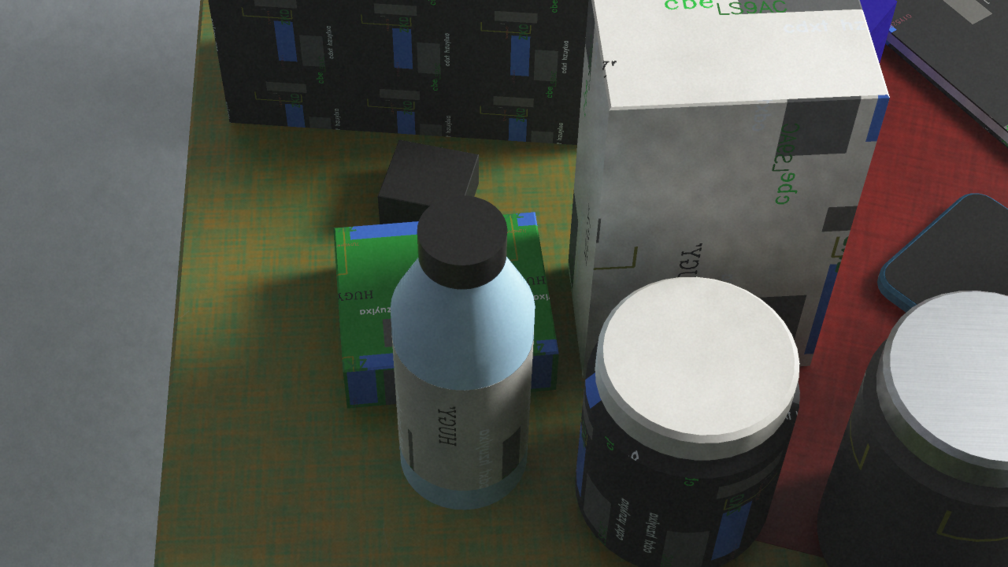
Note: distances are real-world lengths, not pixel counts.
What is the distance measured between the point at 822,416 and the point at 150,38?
121.1 centimetres

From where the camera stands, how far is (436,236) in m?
0.528

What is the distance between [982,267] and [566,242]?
18.1cm

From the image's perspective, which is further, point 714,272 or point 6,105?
point 6,105

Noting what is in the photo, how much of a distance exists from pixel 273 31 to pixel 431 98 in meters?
0.078

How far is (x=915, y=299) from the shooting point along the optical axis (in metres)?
0.683

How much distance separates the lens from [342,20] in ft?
2.272

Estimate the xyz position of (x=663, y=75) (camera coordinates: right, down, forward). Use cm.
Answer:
(5.5, -7.1, 54.6)

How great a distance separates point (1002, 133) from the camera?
0.749 metres

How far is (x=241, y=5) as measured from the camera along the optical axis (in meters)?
0.690

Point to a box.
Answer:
(721,152)

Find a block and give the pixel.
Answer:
[424,180]

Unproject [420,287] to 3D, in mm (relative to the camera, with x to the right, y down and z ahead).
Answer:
(-28, 1, 542)

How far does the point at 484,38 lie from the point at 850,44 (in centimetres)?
19.0

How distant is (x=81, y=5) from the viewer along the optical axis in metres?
1.737

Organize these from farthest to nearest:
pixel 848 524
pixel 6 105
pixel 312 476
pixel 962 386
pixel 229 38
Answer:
pixel 6 105 → pixel 229 38 → pixel 312 476 → pixel 848 524 → pixel 962 386

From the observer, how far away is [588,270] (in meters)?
0.622

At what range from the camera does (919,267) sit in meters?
0.694

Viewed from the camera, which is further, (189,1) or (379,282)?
(189,1)
